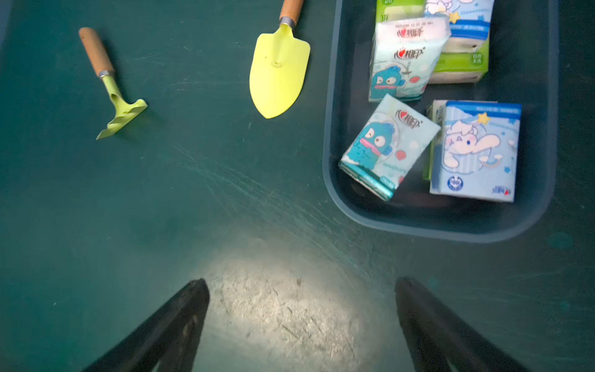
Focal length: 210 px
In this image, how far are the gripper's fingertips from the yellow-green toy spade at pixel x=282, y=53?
around 25.5 centimetres
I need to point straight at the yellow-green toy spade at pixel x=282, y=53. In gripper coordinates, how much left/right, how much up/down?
left by 2.2 centimetres, up by 9.9 centimetres
